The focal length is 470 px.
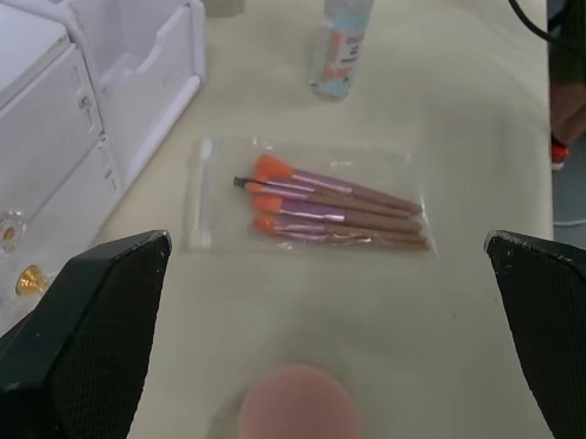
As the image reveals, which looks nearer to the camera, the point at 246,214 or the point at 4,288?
the point at 4,288

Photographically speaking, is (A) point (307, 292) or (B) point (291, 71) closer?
(A) point (307, 292)

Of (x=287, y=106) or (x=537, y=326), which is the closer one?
(x=537, y=326)

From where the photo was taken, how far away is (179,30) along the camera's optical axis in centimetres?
28.0

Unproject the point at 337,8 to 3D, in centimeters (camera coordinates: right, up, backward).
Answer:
(2.9, 13.6, -30.0)

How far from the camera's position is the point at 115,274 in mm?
72

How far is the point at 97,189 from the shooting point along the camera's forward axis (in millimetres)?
229

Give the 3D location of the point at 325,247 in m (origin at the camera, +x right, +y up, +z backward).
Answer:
(0.020, -0.017, -0.287)

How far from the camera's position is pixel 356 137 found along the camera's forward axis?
0.345 metres

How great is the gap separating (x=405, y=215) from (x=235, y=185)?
0.366ft

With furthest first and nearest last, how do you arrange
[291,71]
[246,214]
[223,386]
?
[291,71], [246,214], [223,386]

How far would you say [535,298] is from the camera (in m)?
0.083

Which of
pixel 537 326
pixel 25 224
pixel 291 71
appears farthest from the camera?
pixel 291 71

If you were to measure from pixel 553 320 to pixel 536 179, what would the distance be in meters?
0.298

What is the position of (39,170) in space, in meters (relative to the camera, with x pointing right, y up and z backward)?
(-0.100, 0.019, -0.181)

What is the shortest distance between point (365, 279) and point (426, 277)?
0.037 meters

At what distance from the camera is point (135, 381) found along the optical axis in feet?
0.260

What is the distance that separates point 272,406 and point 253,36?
30.6cm

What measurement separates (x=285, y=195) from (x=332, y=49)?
0.354 ft

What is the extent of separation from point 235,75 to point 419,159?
0.156 metres

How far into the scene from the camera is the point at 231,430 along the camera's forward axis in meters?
0.220

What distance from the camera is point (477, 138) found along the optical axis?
358 mm

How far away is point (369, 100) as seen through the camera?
370mm
